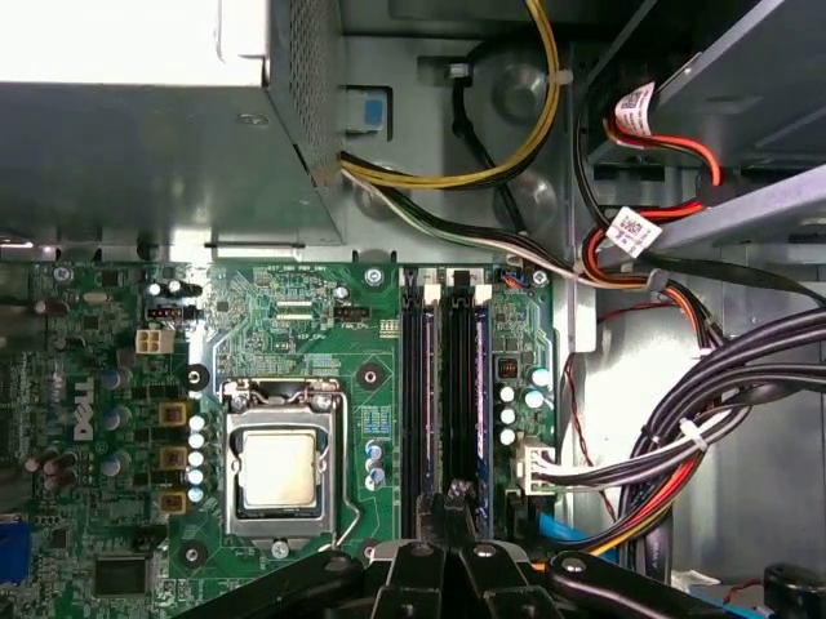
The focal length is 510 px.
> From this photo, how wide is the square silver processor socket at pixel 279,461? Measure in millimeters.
30 mm
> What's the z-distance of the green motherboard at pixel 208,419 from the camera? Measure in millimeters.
216 mm
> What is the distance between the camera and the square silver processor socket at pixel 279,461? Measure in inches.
8.4 in
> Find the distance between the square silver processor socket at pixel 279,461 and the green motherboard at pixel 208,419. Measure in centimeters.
3.5 cm
